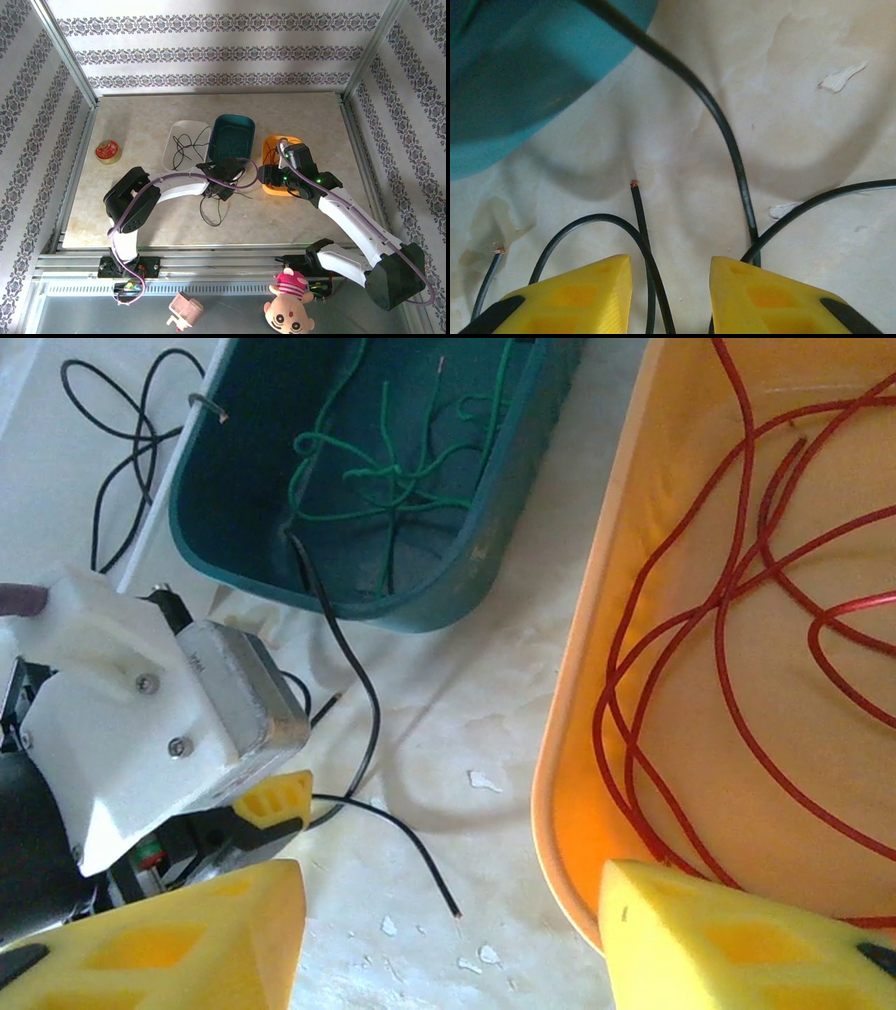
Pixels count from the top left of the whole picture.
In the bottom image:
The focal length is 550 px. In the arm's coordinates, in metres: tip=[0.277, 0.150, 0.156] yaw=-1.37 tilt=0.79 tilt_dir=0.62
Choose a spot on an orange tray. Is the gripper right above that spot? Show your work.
Orange tray: pixel (588, 690)
Where the gripper would land: (551, 860)
Gap right in the image ≈ 0.012 m
Gap up in the image ≈ 0.055 m
Image right, in the arm's axes = (cos(yaw), sin(yaw)) = (cos(-1.37), sin(-1.37)) = (0.199, -0.980)
Image up, in the arm's axes = (-sin(yaw), cos(yaw)) = (0.980, 0.199)
Move = gap right × image right + gap up × image up = 0.012 × (0.199, -0.980) + 0.055 × (0.980, 0.199) = (0.056, -0.001) m
New position = tip + move = (0.277, 0.150) + (0.056, -0.001) = (0.333, 0.149) m
Length of the move = √(0.056² + (-0.001)²) = 0.056 m
Lined up (within 0.02 m)? 0.056 ≥ 0.02, so no
